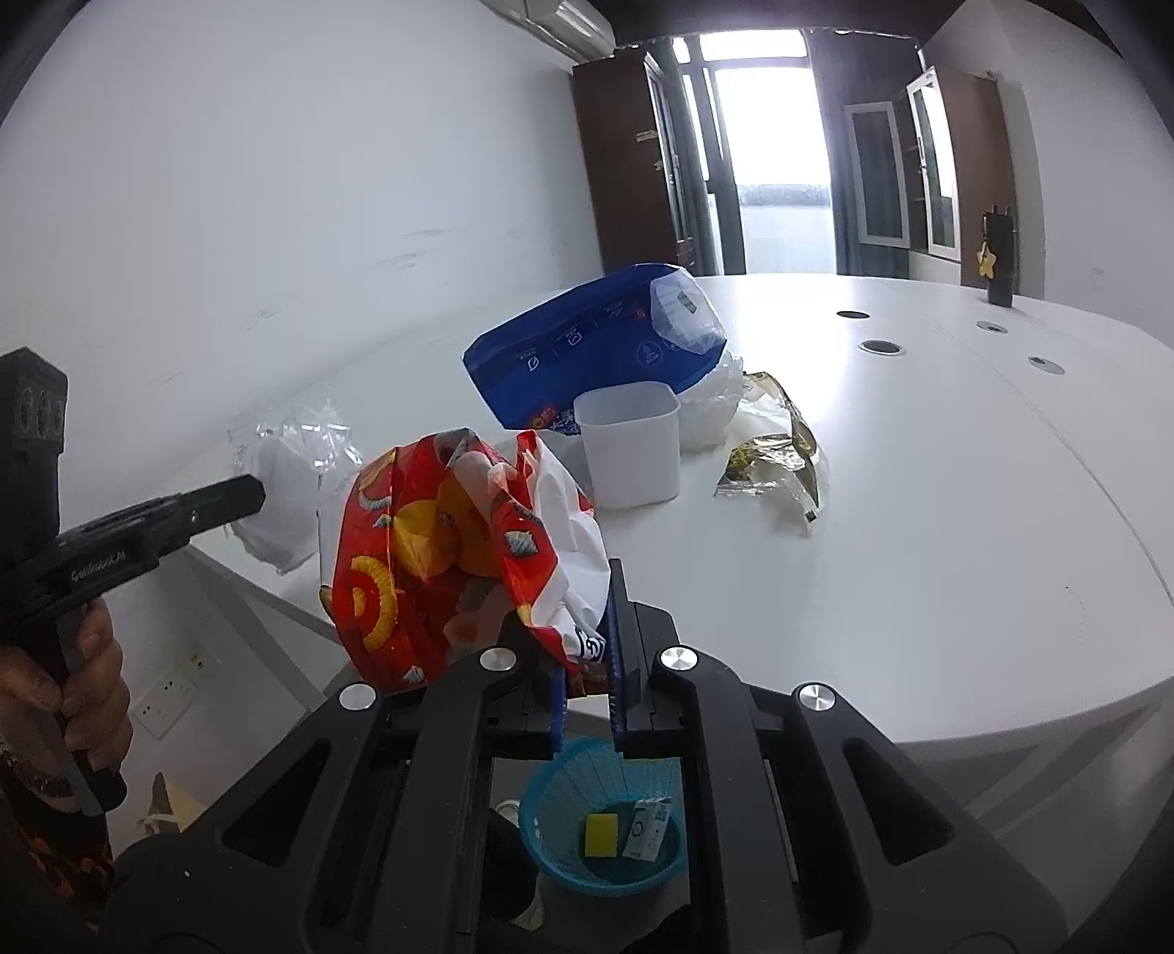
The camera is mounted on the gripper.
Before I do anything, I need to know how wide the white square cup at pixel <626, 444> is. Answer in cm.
5.5 centimetres

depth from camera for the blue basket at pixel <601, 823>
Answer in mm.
624 millimetres

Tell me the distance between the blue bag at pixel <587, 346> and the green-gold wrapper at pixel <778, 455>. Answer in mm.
148 millimetres

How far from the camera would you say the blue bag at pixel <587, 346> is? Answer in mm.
288 millimetres

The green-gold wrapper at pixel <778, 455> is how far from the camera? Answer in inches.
11.4 inches

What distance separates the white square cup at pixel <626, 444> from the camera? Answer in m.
0.252 metres

